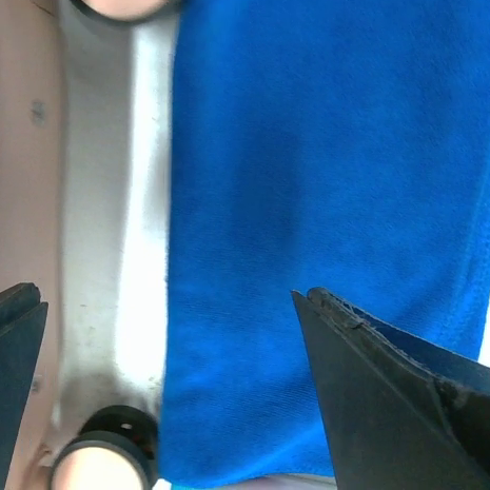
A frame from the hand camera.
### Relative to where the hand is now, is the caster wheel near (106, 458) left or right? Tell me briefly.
It's left for the caster wheel near (106, 458).

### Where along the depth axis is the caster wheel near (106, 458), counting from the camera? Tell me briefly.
I'd estimate 220 mm.

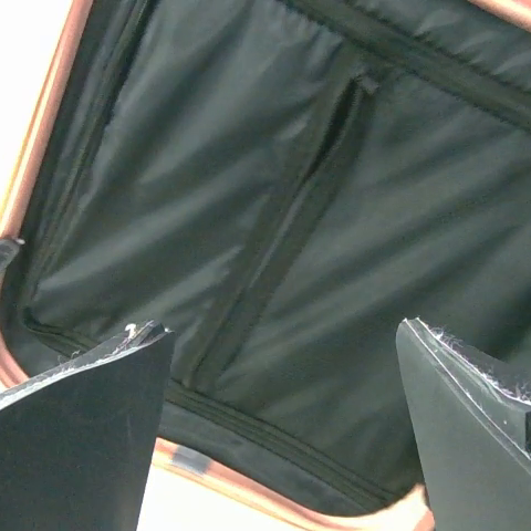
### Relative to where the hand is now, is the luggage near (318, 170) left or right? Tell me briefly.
It's right for the luggage near (318, 170).

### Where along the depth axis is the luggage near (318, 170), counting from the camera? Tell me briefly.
I'd estimate 339 mm.

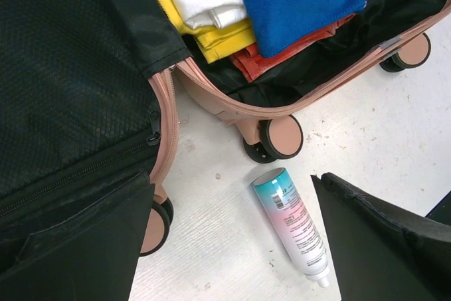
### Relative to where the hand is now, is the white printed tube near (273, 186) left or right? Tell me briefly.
It's right for the white printed tube.

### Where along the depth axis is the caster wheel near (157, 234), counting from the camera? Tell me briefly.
I'd estimate 265 mm.

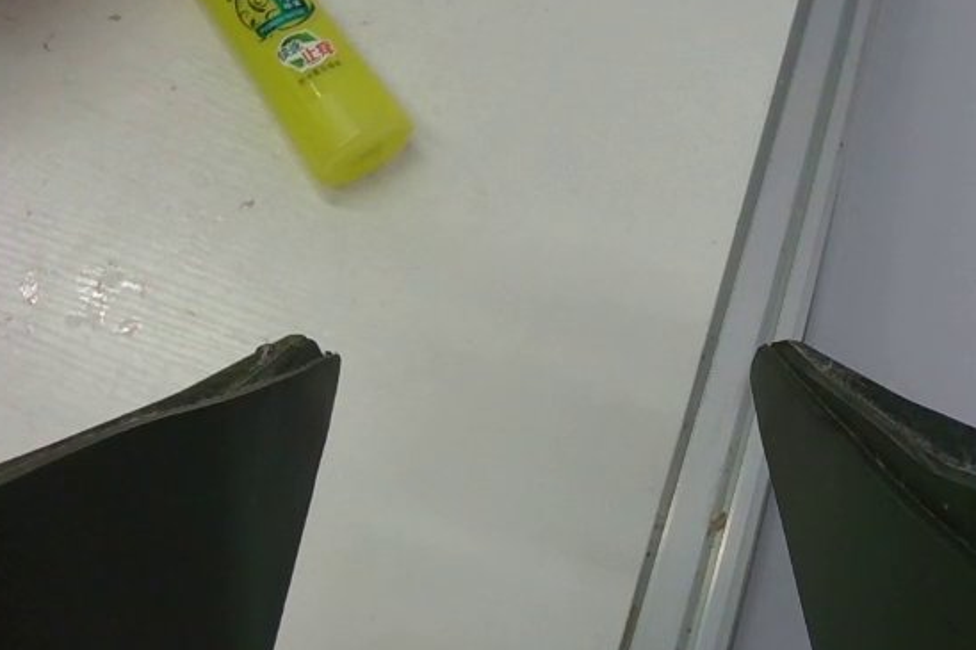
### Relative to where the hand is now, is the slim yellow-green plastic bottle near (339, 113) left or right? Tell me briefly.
It's left for the slim yellow-green plastic bottle.

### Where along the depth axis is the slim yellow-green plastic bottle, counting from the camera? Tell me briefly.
I'd estimate 322 mm.

